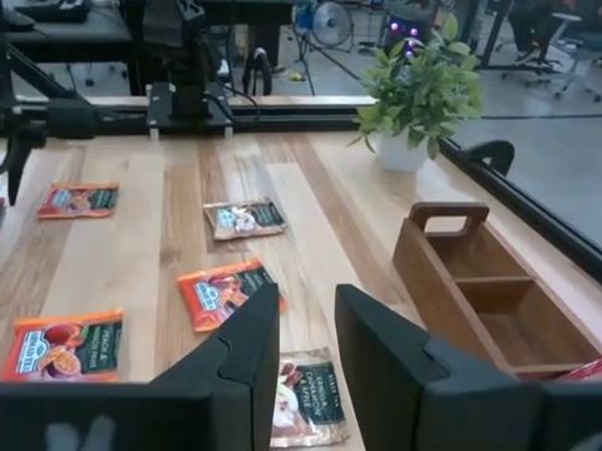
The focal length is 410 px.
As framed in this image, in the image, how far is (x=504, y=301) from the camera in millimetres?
327

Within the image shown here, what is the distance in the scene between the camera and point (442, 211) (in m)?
0.36

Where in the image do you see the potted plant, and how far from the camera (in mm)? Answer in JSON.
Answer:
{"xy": [418, 90], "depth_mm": 477}

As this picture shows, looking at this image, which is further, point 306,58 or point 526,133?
point 306,58

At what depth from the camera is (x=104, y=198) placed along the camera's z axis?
43.3 centimetres

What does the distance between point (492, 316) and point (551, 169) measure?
9.160 feet

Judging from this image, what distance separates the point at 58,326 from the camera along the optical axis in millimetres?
282

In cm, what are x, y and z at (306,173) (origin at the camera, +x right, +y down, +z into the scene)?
(0.6, -6.7, 53.2)

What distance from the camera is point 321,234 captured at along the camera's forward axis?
1.381 feet

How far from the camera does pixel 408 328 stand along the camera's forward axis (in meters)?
0.08

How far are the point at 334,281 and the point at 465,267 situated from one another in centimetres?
12.5

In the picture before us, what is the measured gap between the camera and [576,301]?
38.2cm

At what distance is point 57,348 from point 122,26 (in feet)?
3.10

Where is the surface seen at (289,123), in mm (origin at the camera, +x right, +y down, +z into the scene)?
(-20, -160, 640)

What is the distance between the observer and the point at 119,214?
16.21 inches

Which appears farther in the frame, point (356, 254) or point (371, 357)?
point (356, 254)

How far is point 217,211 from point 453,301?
0.25 metres

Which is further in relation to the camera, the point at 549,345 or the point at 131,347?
the point at 549,345
